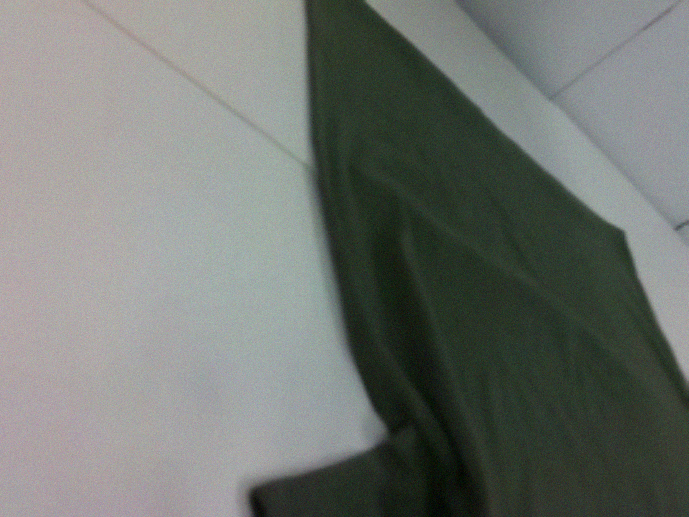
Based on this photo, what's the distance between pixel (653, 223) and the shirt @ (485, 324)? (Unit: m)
0.760m.
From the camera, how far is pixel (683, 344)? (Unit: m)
0.771m.
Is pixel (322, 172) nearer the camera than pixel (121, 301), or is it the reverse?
Pixel (121, 301).
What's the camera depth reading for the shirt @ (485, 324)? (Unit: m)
0.423m.
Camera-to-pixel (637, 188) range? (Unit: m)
1.117m.
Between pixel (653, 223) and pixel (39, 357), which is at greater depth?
Pixel (653, 223).
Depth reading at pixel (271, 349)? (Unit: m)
0.271m.
